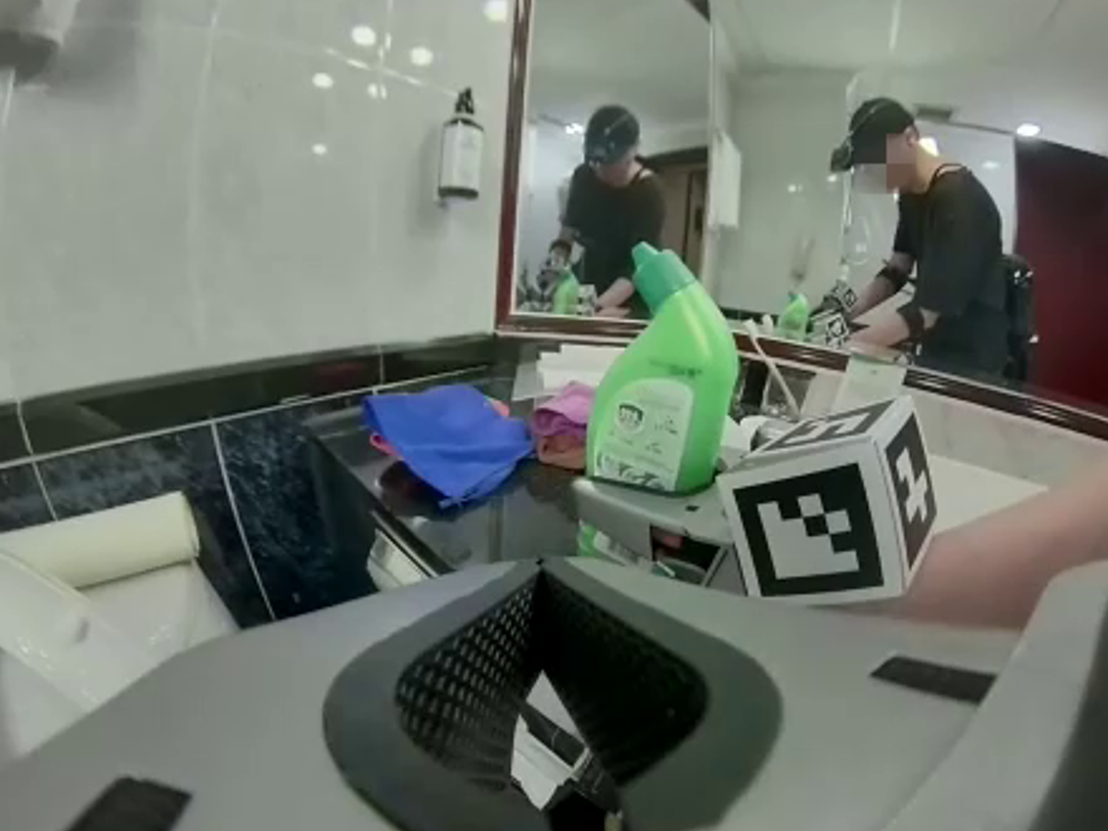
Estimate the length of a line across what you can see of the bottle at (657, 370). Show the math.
Real size ~ 7.0 cm
Opposite edges: (615, 360), (733, 388)
Size in the image = sqrt((733 - 615)**2 + (388 - 360)**2) = 121 px
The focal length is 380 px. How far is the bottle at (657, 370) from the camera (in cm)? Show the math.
Distance = focal length * real size / size in the image = 380 * 7.0 / 121 = 22.0 cm
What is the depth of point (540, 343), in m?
0.704
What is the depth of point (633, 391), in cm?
22.2
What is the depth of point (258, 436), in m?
0.432
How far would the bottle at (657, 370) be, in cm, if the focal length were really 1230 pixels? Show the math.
Distance = focal length * real size / size in the image = 1230 * 7.0 / 121 = 71.2 cm
